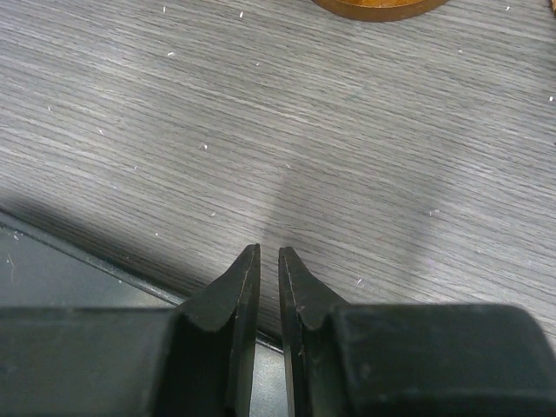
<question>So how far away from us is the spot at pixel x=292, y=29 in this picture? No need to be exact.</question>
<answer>7 in</answer>
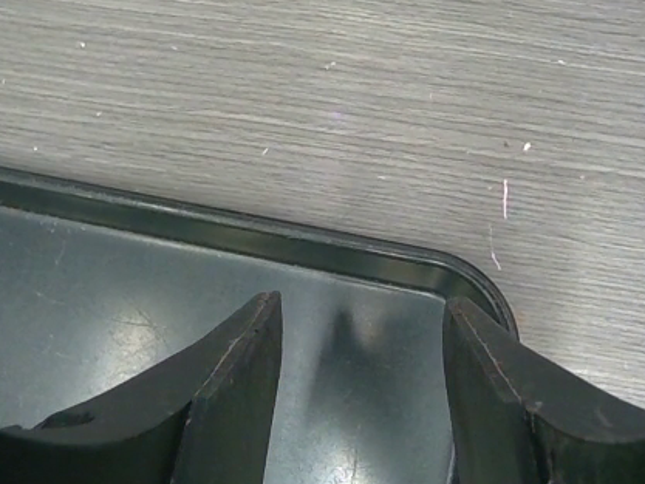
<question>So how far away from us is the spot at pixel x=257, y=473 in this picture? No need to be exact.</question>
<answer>5 in</answer>
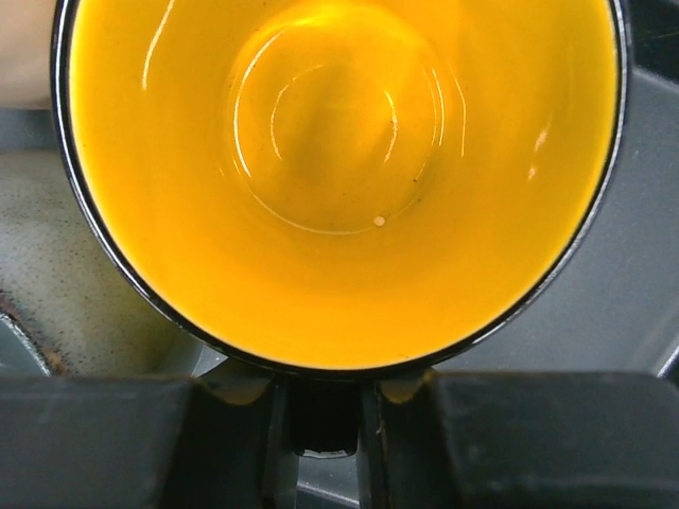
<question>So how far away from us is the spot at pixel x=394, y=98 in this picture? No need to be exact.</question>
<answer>5 in</answer>
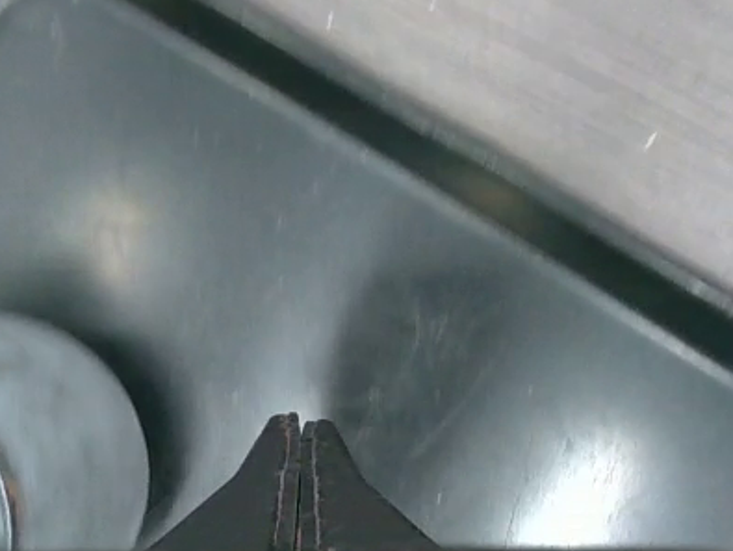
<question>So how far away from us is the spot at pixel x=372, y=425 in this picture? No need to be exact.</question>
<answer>9 in</answer>
